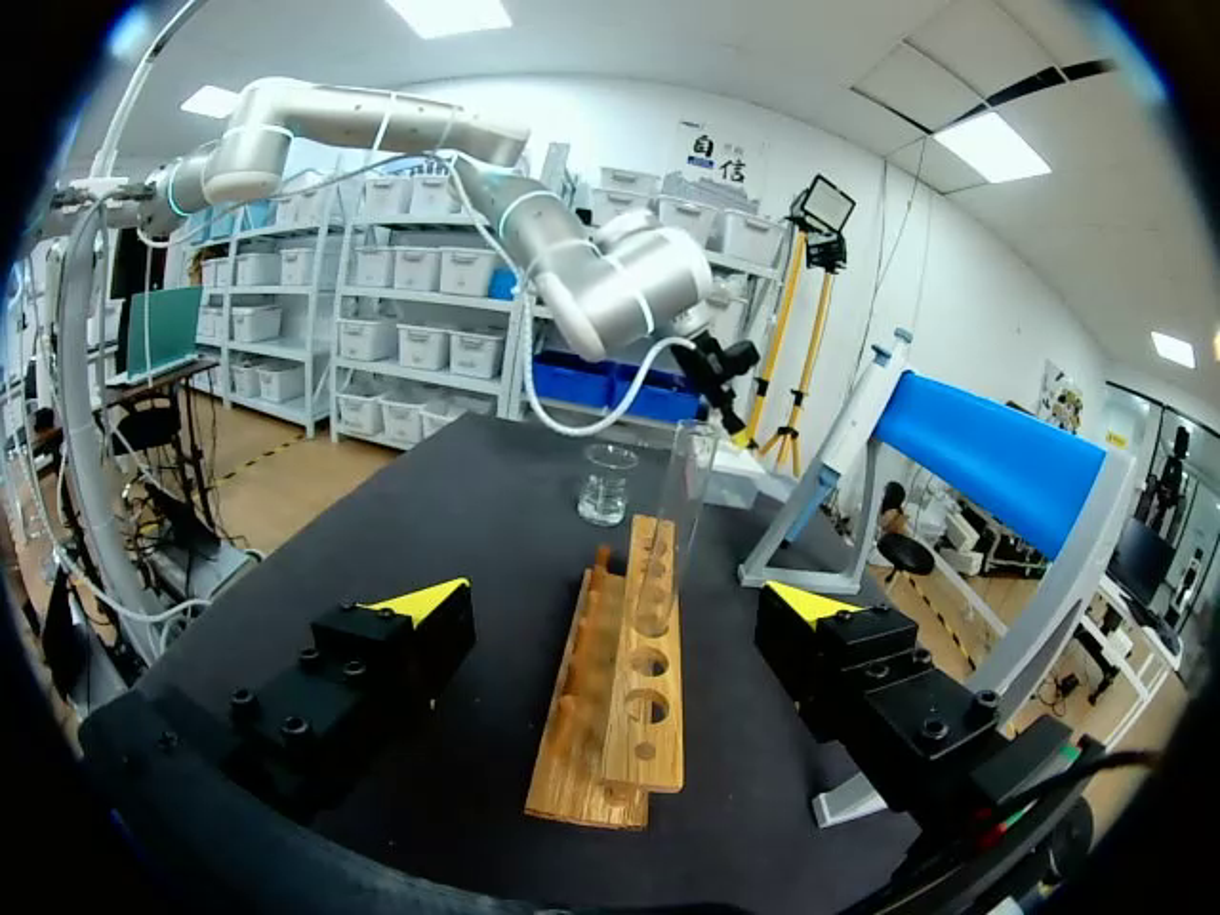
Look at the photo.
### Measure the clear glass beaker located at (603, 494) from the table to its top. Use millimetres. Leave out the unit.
81

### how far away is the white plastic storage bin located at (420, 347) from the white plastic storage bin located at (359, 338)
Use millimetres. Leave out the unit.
402

